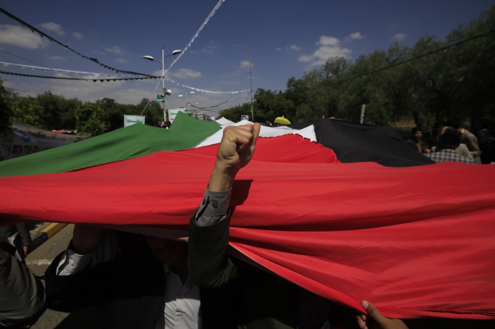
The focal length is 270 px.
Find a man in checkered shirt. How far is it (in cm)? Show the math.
Pixel: (449, 148)
Opposite edges: (438, 142), (475, 162)
Size in pixels = sqrt((475 - 438)^2 + (162 - 142)^2) = 42 px
Real size ≈ 49.4 cm
Distance from the camera = focal length * real size / size in pixels = 270 * 49.4 / 42 = 317.6 cm
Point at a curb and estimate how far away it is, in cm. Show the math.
Pixel: (45, 234)
Opposite edges: (29, 247), (66, 223)
Size in pixels = sqrt((66 - 29)^2 + (247 - 223)^2) = 44 px
Real size ≈ 68.4 cm
Distance from the camera = focal length * real size / size in pixels = 270 * 68.4 / 44 = 419.7 cm
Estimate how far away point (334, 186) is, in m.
1.518
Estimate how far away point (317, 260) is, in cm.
146.1
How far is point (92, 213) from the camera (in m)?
1.426
